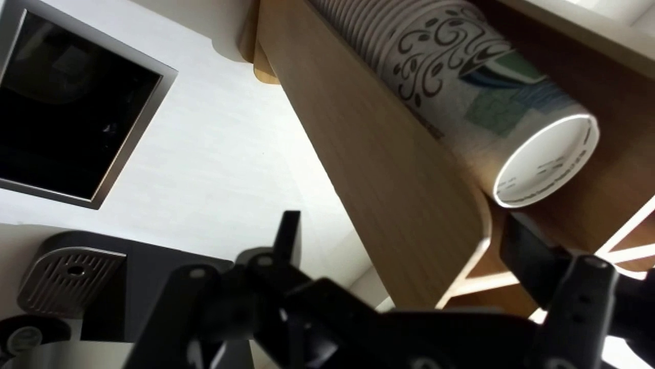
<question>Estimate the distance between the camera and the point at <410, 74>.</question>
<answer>approx. 25.0 cm</answer>
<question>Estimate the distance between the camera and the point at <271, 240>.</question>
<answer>approx. 83.6 cm</answer>
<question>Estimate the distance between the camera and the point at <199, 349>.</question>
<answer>approx. 8.7 cm</answer>
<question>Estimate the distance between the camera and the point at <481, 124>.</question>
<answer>approx. 20.5 cm</answer>
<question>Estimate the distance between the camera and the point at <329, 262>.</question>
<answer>approx. 97.7 cm</answer>
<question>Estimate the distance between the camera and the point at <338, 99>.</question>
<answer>approx. 30.5 cm</answer>
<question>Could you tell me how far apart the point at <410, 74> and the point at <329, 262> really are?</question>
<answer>approx. 77.9 cm</answer>
